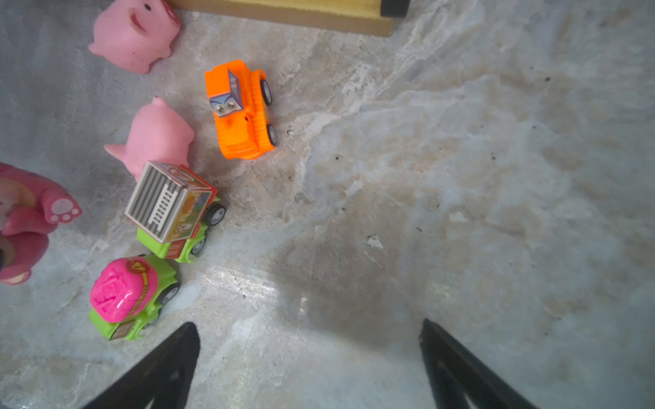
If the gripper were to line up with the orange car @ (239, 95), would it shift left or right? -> Left
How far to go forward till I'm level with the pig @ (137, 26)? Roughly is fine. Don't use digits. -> Ten centimetres
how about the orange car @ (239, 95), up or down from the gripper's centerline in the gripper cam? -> Up
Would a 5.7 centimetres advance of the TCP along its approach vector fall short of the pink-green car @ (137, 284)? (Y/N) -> N
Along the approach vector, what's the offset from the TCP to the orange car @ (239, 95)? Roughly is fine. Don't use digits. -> Six centimetres
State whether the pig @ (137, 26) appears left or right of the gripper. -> Left
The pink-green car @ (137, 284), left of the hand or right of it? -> Left
